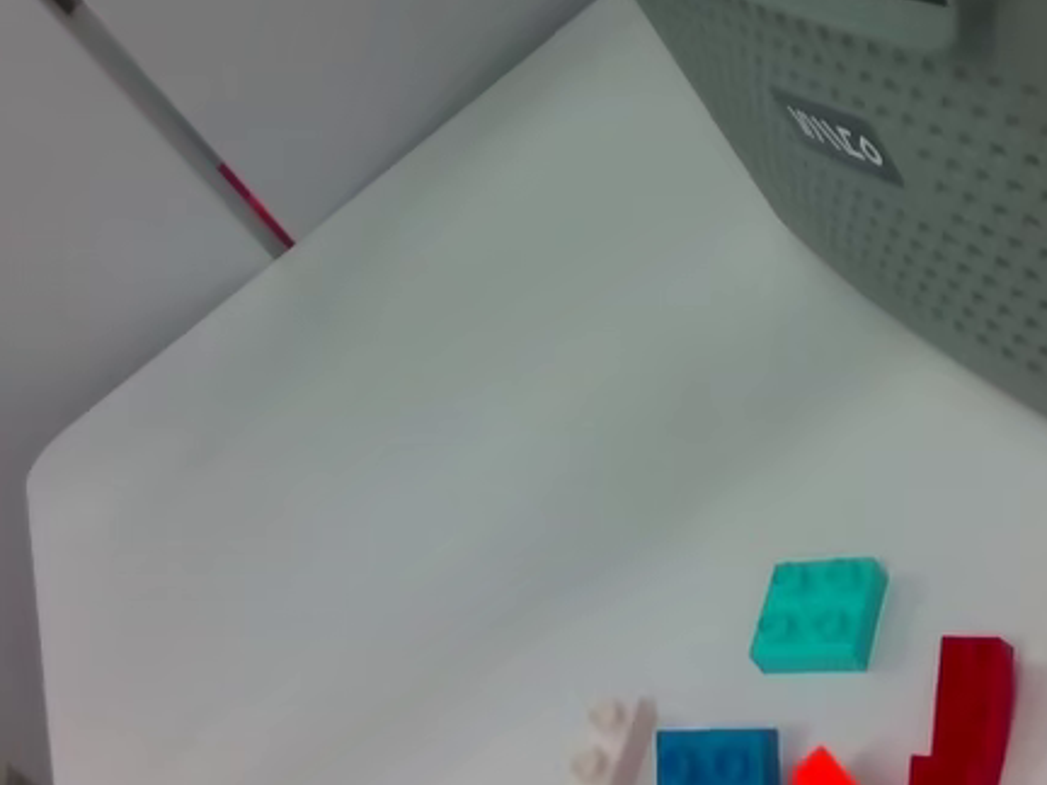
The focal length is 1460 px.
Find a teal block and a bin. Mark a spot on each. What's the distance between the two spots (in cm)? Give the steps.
Teal block: at (820, 614), depth ≈ 39.3 cm
Bin: at (990, 168), depth ≈ 30.9 cm
Offset across the image ≈ 11.1 cm
Depth offset = 39.3 − 30.9 = 8.4 cm
Total distance = √(offset across the image² + depth offset²) = √(11.1² + 8.4²) = 13.9 cm
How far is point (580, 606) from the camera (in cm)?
46.5
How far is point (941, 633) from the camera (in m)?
0.38
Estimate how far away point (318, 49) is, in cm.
79.5
